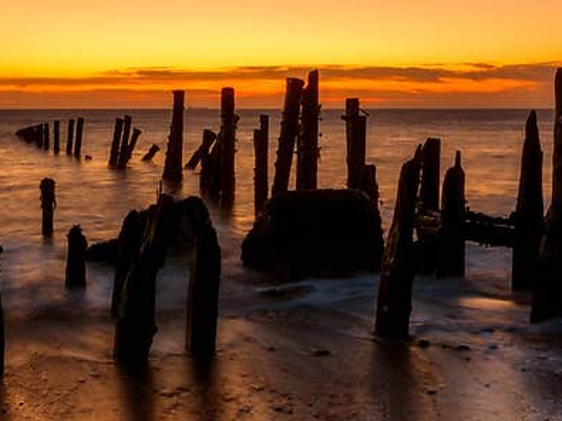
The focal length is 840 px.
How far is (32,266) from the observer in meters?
15.3

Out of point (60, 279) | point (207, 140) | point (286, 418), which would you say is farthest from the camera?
point (207, 140)

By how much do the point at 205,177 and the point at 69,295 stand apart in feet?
54.7

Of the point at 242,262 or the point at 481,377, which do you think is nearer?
the point at 481,377

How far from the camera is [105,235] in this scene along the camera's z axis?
2113 centimetres

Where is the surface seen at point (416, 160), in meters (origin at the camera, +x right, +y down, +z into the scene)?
(1.82, -0.67, 11.47)

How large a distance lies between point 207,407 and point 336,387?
1341 mm

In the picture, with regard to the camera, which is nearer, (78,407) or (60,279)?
(78,407)

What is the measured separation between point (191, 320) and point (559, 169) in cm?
468

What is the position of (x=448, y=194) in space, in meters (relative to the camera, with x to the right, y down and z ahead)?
(2.65, -0.25, 13.44)

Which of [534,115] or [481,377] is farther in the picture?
[534,115]

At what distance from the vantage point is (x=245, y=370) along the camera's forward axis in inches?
340

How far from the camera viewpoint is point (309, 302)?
38.8ft

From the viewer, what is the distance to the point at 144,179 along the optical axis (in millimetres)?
37012

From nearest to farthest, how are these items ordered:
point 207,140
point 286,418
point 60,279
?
point 286,418 → point 60,279 → point 207,140

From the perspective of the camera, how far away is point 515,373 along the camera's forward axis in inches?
332

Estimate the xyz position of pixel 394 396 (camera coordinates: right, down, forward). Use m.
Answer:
(1.06, 1.73, 7.76)

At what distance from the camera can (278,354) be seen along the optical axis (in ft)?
30.4

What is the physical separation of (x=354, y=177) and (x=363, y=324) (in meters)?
9.79

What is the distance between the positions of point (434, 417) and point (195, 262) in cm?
292

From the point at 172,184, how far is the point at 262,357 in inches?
953

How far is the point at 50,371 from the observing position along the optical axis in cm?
858

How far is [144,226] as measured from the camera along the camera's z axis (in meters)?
9.01
